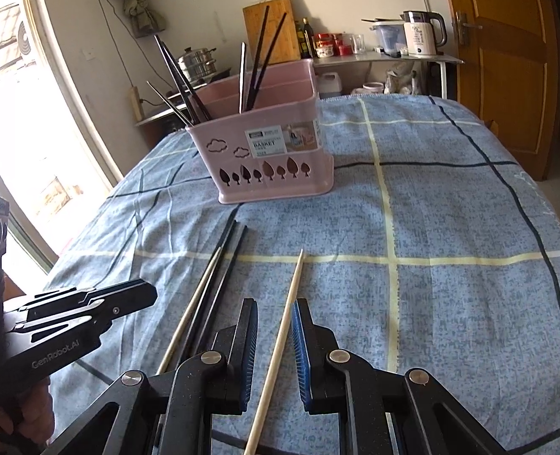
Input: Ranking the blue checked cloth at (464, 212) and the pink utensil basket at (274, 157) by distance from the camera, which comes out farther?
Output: The pink utensil basket
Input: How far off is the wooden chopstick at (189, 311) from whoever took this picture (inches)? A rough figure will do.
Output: Approx. 8 in
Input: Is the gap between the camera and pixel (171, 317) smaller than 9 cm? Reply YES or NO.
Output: NO
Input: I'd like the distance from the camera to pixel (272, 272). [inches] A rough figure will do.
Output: Approx. 9 in
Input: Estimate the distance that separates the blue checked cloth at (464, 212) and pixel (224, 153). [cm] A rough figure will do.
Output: Approx. 26 cm
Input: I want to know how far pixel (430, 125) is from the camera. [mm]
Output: Approx. 363 mm
